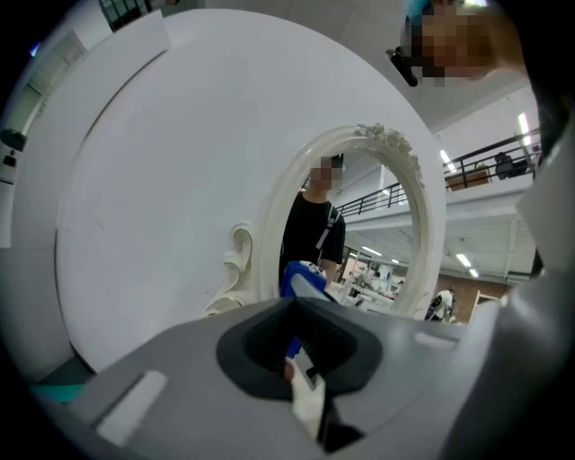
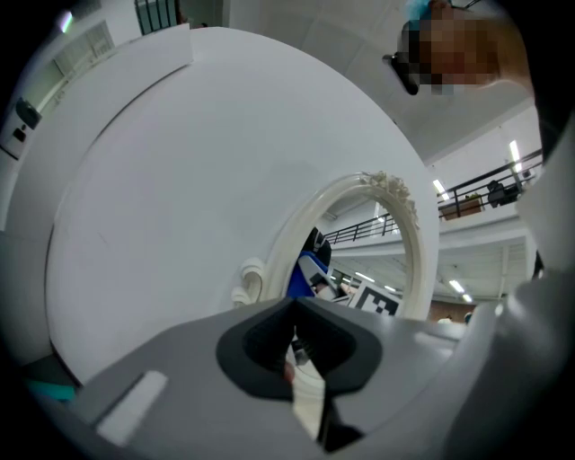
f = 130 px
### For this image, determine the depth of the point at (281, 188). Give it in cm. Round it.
30

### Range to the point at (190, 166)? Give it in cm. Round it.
27

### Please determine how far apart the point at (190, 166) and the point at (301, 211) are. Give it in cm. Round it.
29

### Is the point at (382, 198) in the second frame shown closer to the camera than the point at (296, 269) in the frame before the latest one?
Nope

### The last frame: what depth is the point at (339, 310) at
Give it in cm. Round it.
8

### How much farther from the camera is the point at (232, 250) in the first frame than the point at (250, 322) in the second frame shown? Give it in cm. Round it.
17

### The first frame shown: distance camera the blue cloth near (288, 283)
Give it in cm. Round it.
24

